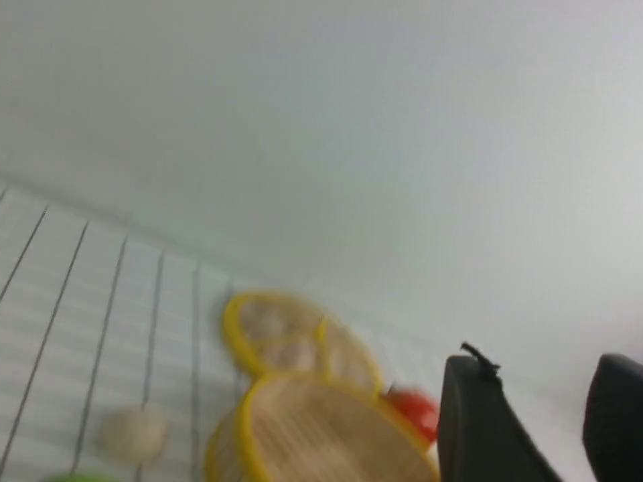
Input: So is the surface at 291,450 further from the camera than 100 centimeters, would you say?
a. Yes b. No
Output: b
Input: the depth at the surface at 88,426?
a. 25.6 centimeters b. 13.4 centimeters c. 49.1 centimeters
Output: c
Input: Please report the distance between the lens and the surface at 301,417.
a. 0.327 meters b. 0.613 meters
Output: b
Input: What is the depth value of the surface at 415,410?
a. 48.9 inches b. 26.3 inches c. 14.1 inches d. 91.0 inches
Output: b
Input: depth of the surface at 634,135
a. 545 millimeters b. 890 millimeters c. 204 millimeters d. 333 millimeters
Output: b
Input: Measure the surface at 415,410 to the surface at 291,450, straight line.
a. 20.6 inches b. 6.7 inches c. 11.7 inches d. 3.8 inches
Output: b
